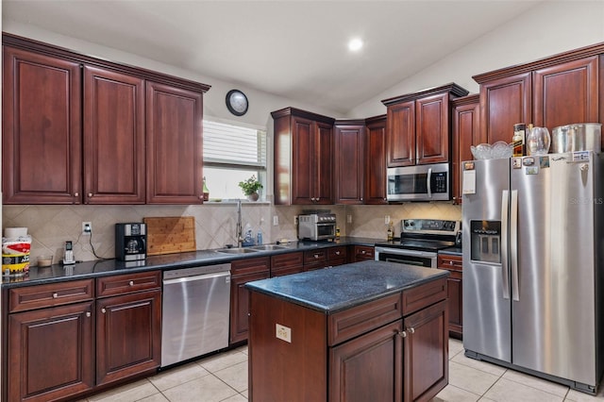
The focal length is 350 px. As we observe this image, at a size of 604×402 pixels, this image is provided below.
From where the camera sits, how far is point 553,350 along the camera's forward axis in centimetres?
276

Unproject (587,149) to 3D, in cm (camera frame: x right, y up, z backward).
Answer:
(220, 40, -273)

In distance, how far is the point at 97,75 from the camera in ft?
9.08

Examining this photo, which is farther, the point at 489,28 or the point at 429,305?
the point at 489,28

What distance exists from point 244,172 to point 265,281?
2396 mm

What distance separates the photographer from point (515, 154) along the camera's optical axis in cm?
306

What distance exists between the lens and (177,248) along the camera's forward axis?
3.54 m

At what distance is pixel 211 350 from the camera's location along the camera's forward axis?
3.16 m

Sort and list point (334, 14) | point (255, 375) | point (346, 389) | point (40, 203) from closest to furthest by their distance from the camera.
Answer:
point (346, 389) → point (255, 375) → point (40, 203) → point (334, 14)

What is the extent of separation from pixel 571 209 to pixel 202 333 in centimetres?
312

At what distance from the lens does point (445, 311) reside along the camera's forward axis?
96.9 inches

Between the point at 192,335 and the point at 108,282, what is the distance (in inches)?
33.8

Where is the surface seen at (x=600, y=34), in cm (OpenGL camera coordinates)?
(276, 154, -328)

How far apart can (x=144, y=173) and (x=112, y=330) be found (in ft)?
4.16

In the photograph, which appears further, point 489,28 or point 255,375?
point 489,28

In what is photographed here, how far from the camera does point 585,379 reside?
103 inches

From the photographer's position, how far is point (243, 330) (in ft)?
11.2

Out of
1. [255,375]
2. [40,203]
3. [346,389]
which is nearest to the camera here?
[346,389]

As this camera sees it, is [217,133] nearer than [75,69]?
No

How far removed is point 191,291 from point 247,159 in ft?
6.03

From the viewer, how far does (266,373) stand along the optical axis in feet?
6.25

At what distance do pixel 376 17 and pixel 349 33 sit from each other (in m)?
0.30

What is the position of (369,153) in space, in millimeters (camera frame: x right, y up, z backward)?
(907, 641, -4770)
